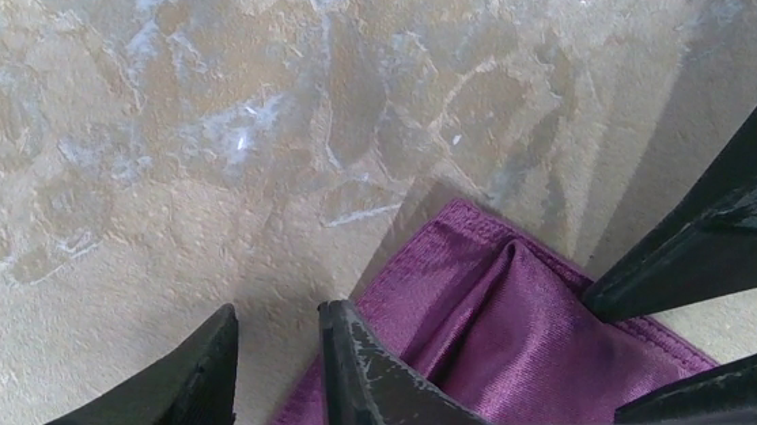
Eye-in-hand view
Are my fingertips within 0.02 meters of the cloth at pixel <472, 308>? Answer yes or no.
no
